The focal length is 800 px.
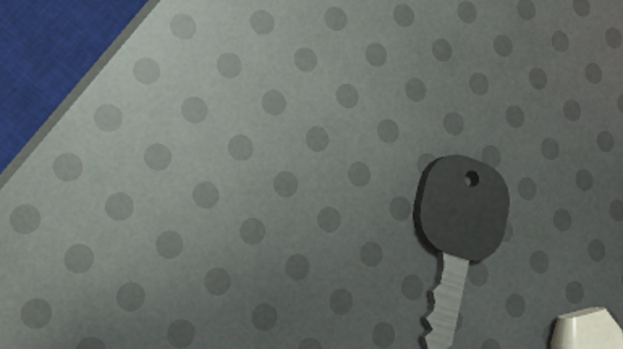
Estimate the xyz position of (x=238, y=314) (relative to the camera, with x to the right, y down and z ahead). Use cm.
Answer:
(-1.6, 3.0, 17.1)

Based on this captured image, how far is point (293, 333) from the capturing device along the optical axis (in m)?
0.176

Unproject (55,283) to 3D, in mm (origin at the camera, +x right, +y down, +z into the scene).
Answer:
(-50, 21, 157)

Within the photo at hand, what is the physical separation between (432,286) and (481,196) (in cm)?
2.5

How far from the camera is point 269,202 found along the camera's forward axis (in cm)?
17.6

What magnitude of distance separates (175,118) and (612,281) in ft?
0.399

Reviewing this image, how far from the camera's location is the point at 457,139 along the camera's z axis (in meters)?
0.197

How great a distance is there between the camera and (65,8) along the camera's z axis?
92.4 cm

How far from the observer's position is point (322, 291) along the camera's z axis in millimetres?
179

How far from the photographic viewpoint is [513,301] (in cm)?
19.9

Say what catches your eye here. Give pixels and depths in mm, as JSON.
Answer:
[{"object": "key", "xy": [457, 233], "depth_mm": 190}]

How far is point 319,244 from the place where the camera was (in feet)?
0.590

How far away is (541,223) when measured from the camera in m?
0.204
